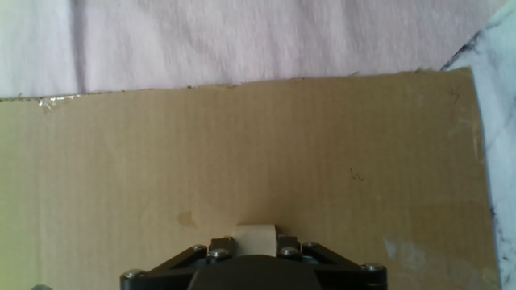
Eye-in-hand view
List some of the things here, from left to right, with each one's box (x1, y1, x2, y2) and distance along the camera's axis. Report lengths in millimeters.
- brown cardboard sheet: [0, 68, 497, 290]; 291 mm
- white cloth: [0, 0, 516, 289]; 300 mm

